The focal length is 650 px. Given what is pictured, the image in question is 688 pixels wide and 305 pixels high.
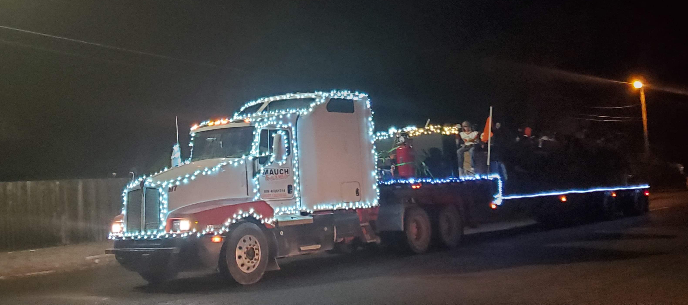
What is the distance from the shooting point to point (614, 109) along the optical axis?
41.8 meters

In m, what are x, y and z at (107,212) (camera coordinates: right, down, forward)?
(-6.62, 1.69, 18.31)

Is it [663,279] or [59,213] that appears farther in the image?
[59,213]

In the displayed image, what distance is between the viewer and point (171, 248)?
32.5 ft

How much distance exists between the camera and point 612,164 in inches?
898

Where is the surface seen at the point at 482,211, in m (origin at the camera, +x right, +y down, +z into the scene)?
(3.44, 1.46, 16.22)

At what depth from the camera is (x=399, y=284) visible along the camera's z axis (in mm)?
10000

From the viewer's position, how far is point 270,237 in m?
11.2

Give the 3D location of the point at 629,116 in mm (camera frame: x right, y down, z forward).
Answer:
(18768, -2336, 42875)

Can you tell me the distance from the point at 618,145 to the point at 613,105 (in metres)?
19.9

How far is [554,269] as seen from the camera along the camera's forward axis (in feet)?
35.7

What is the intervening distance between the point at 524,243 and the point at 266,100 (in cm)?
707

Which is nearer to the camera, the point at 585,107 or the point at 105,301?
the point at 105,301

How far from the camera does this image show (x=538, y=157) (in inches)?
746

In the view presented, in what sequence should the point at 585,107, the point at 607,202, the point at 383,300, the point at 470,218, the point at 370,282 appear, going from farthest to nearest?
1. the point at 585,107
2. the point at 607,202
3. the point at 470,218
4. the point at 370,282
5. the point at 383,300

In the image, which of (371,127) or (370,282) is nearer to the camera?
(370,282)

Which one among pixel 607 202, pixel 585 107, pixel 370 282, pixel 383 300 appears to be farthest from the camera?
pixel 585 107

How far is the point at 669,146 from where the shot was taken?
163 feet

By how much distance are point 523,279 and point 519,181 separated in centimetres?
824

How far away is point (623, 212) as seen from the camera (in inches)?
936

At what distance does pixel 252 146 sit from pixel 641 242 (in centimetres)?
890

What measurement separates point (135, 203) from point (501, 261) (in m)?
6.60

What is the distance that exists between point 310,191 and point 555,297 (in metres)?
5.05
